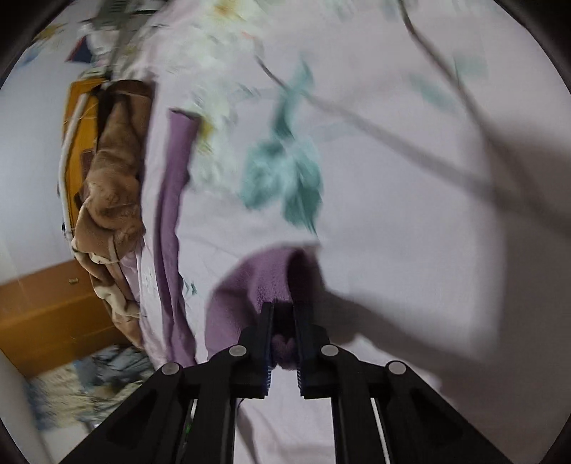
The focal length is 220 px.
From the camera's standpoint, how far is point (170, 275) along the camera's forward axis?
37.4 cm

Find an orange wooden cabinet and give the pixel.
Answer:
[46,314]

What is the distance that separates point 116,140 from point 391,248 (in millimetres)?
582

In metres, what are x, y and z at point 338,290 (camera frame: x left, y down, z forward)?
(-0.038, 0.028, 0.146)

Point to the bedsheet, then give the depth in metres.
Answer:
(410,250), 0.108 metres

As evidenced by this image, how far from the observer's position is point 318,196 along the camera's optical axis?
0.14m

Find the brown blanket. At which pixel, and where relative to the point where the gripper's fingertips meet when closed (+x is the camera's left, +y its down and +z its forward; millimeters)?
(110, 199), offset (411, -154, 259)

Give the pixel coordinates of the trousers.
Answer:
(249, 281)

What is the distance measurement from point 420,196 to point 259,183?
134 millimetres

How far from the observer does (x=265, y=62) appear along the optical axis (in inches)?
5.93

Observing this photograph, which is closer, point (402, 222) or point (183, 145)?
point (402, 222)

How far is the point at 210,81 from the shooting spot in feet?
0.69

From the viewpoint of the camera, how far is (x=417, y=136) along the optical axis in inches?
3.55

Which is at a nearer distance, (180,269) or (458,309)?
(458,309)

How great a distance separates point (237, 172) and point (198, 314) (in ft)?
0.88

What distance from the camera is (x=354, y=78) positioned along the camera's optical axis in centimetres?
10.4

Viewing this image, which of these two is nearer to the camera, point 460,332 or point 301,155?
point 460,332

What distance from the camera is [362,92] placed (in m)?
0.10

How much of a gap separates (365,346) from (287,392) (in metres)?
0.12

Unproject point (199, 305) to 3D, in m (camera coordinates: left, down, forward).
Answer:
(0.142, 0.095, 0.342)

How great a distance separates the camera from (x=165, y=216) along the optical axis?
1.134 feet
